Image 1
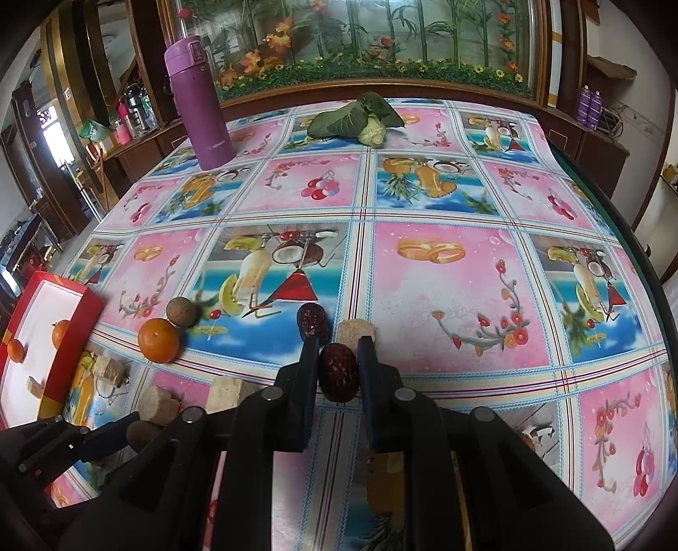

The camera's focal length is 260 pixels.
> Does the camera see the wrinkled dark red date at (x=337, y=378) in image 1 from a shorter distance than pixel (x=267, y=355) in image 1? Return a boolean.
True
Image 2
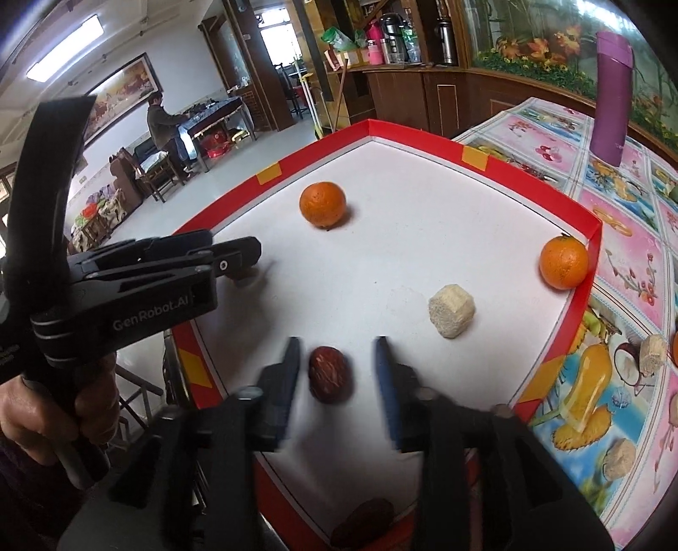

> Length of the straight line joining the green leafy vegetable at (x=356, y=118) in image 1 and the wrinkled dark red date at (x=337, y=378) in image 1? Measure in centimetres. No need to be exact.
33 cm
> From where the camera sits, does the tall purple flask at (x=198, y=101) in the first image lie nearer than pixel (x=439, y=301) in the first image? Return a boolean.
False
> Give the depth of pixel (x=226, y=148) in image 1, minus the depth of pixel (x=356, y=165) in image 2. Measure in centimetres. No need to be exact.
11 cm
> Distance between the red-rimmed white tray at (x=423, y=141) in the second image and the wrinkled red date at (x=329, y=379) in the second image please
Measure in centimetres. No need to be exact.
23 cm
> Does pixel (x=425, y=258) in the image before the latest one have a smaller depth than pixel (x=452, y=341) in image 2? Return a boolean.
False
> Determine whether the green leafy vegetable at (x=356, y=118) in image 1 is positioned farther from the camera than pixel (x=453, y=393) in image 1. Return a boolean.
True
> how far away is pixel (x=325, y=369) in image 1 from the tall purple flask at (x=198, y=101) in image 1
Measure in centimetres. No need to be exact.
39 cm
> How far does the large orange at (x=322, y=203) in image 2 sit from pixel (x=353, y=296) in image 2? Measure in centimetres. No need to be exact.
7 cm
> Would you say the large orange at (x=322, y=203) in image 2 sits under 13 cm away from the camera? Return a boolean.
False
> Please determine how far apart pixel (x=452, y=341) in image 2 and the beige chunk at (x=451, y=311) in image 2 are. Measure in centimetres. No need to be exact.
2 cm
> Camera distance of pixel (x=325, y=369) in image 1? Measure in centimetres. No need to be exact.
11 cm
